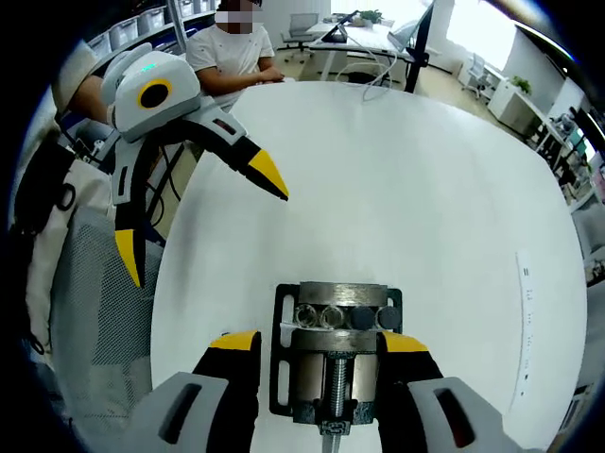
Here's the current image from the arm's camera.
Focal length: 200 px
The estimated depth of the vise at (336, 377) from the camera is 145 mm.
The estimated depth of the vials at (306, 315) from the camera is 157 mm.
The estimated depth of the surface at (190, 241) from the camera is 243 mm.
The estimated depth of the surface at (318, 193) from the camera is 263 mm.
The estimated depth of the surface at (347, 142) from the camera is 304 mm.
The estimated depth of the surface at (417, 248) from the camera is 228 mm.
